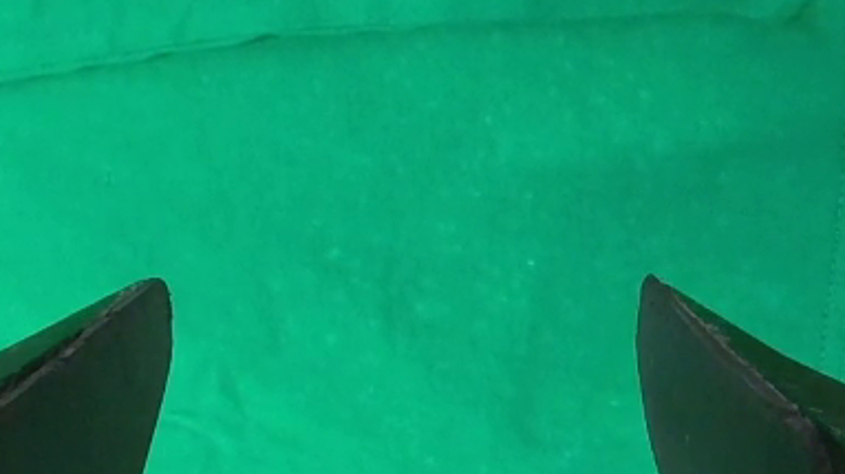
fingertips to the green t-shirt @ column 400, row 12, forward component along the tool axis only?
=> Around 105 millimetres
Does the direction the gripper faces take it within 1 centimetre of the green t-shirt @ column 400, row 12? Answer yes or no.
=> No
